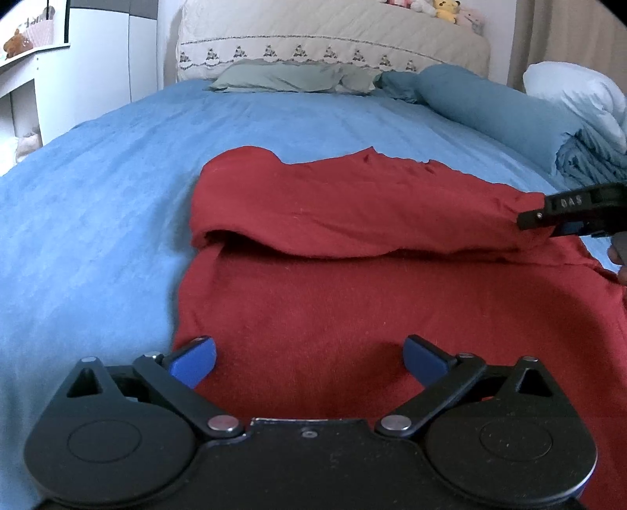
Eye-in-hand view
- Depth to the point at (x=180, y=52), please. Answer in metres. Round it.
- around 1.15 m
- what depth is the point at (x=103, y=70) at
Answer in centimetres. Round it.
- around 76 cm
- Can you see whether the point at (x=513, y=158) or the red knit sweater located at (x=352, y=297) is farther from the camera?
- the point at (x=513, y=158)
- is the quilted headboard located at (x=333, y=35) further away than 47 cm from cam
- yes
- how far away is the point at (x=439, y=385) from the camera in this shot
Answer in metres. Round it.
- around 0.07 m
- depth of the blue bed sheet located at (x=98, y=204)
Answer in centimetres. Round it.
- around 24 cm
